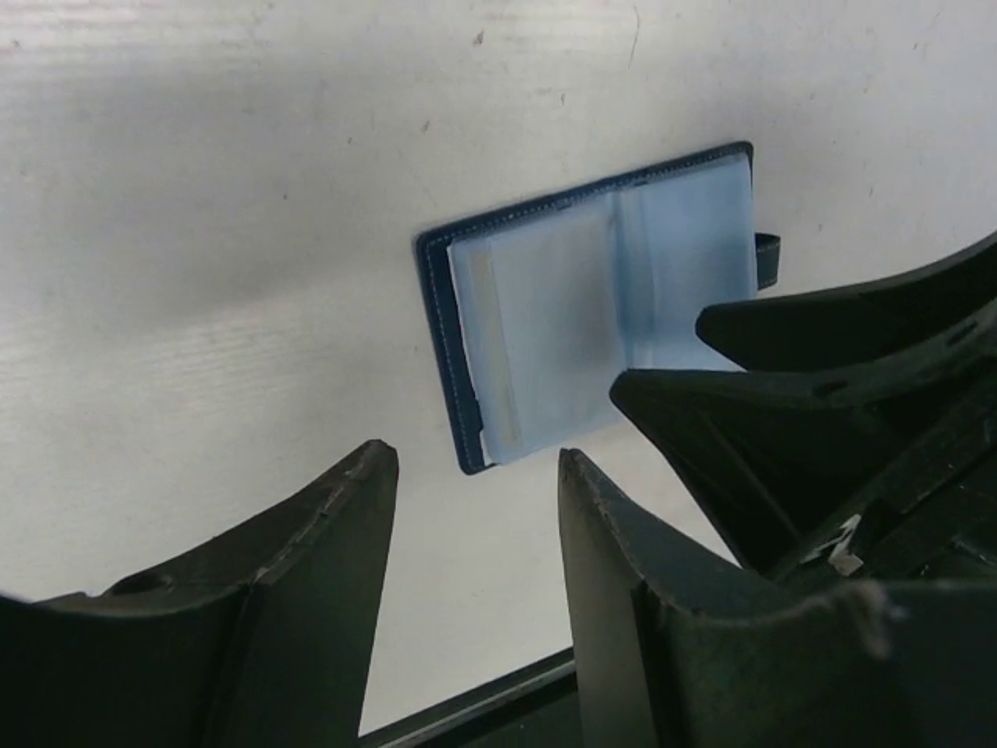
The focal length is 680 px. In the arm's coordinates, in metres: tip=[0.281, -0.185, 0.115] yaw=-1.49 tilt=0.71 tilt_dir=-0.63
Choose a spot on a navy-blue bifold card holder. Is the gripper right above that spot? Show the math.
Navy-blue bifold card holder: pixel (570, 279)
Going straight down, the gripper lands at: (337, 333)
Offset right in the picture ≈ 0.089 m
Offset up in the picture ≈ 0.012 m
Picture right, in the arm's axes = (cos(yaw), sin(yaw)) = (cos(-1.49), sin(-1.49)) = (0.081, -0.997)
Picture up, in the arm's axes = (-sin(yaw), cos(yaw)) = (0.997, 0.081)
Move = offset right × picture right + offset up × picture up = 0.089 × (0.081, -0.997) + 0.012 × (0.997, 0.081) = (0.019, -0.088) m
Target = tip + move = (0.281, -0.185) + (0.019, -0.088) = (0.300, -0.273) m
Length of the move = √(0.019² + (-0.088)²) = 0.090 m
Lined up (within 0.02 m)? 0.090 ≥ 0.02, so no
